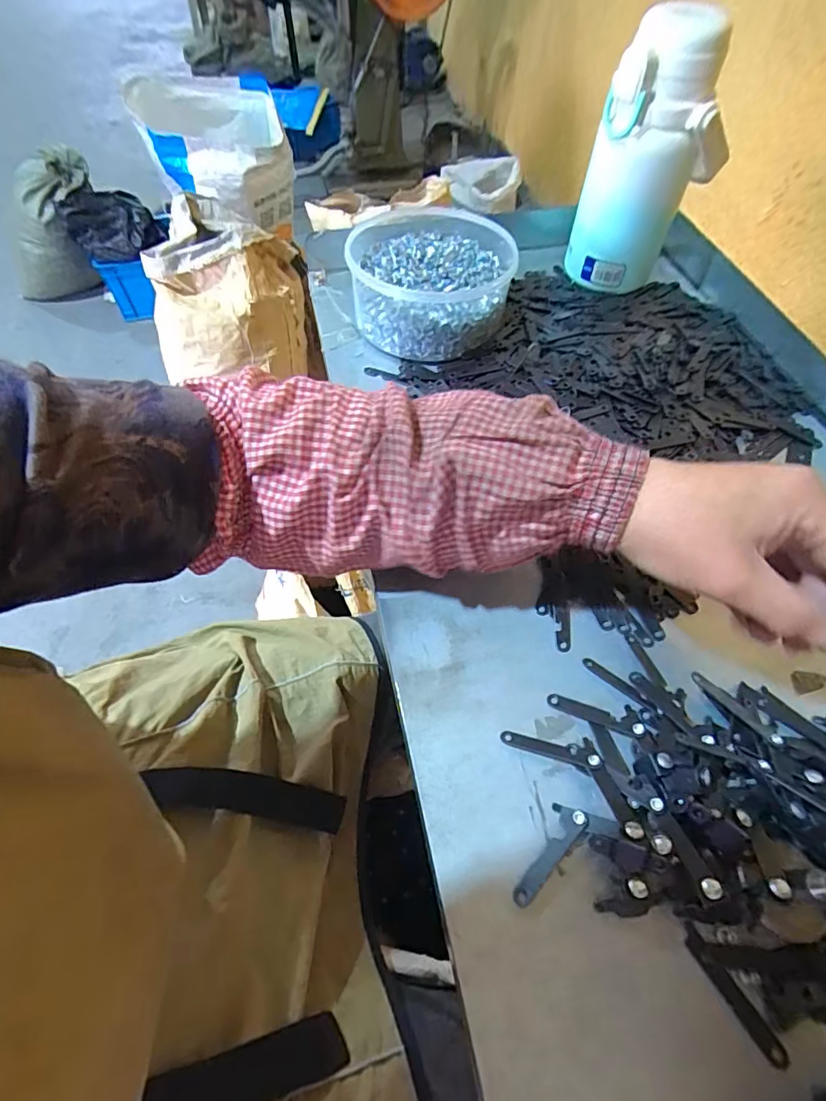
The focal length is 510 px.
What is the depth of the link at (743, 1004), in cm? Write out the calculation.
Endpoints: (685, 930), (786, 1069)
Physical span ≈ 7.5 cm
Span in the image = sqrt((786 - 685)^2 + (1069 - 930)^2) = 172 px
Depth = focal length * physical span / span in the image = 510 * 7.5 / 172 = 22.2 cm
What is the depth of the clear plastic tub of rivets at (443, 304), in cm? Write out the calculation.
Endpoints: (345, 263), (518, 263)
Physical span ≈ 16.4 cm
Span in the image = 518 - 345 = 173 px
Depth = focal length * physical span / span in the image = 510 * 16.4 / 173 = 48.3 cm
